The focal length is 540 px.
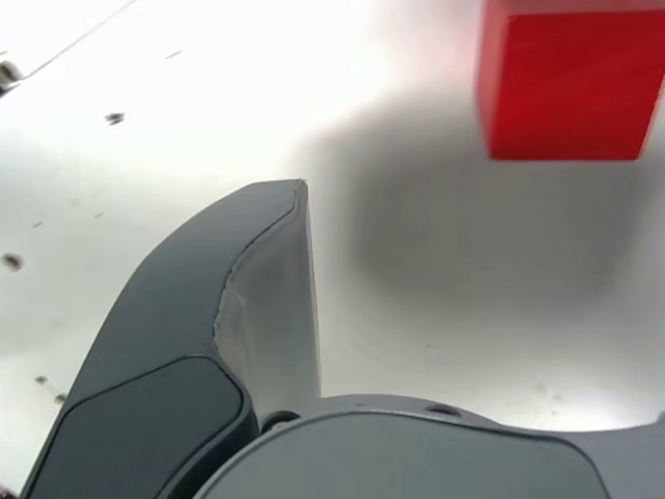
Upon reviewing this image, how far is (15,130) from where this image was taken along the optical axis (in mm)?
206

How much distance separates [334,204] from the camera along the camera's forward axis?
21.4 cm

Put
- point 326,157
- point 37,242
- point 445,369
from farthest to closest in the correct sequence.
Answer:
point 445,369
point 37,242
point 326,157

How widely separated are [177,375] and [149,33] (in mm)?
144

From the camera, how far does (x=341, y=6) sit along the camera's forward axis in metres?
0.165

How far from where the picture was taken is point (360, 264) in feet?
0.761

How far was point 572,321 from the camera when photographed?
0.790 feet

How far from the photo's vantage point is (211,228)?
99 millimetres

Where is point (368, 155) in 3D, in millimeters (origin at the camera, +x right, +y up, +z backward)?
(13, 35, -198)

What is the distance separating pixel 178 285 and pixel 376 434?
0.043m

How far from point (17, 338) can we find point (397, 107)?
252 millimetres

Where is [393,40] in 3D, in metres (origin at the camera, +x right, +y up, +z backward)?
(0.019, 0.067, -0.170)

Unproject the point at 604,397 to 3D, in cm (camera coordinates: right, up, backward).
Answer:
(13.3, -7.2, -27.1)

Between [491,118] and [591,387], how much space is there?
180 millimetres

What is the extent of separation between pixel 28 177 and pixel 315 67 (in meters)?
0.135

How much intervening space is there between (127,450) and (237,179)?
15.6 cm

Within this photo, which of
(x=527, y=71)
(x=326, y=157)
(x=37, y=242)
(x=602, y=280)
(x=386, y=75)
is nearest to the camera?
(x=527, y=71)

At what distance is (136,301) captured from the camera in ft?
0.278

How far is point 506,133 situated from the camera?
14.4cm

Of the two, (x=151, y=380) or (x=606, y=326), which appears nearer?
(x=151, y=380)

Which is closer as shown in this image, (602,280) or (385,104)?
(385,104)

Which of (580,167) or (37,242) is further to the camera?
(37,242)

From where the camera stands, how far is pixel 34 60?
0.186 metres
